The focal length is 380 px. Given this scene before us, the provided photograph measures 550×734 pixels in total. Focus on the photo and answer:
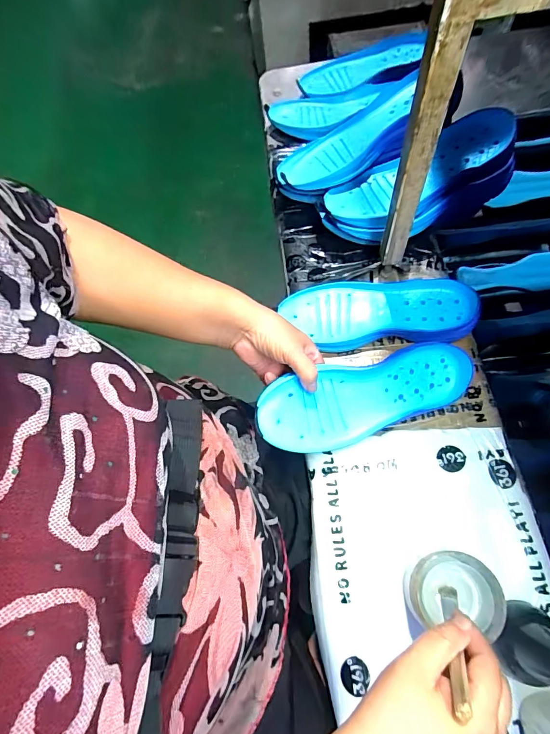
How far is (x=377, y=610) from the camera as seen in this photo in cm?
38.5

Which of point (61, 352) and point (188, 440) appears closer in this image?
point (61, 352)

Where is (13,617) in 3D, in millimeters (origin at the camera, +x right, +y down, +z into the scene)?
(-105, 101, 151)

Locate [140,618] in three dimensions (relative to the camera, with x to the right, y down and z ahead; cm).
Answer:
(-7.2, 13.6, 20.0)

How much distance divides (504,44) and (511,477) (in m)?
0.89

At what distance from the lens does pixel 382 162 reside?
0.57 metres

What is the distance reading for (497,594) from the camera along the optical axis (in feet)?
1.12

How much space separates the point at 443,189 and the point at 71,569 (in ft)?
1.92

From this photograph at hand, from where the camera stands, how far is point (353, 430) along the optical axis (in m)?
0.44

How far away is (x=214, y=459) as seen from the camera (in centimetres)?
32.3

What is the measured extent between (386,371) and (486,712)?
0.31m

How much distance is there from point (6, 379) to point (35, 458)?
36 mm

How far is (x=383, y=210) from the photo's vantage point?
53.4cm

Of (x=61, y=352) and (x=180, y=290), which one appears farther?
(x=180, y=290)

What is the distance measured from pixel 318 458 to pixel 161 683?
27.3 cm

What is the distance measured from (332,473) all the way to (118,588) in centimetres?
30.2

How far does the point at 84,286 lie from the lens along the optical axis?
1.201 ft

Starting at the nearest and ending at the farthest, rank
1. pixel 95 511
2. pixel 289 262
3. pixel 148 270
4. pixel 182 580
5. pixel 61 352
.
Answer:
pixel 95 511, pixel 61 352, pixel 182 580, pixel 148 270, pixel 289 262

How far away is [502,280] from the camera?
61.7cm

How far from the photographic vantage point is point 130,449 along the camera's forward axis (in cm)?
21.8

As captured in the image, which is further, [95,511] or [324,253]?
[324,253]

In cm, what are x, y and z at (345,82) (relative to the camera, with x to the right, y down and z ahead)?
(14.0, -55.0, 77.0)

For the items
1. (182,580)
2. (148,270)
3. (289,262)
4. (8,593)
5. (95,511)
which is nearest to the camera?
(8,593)
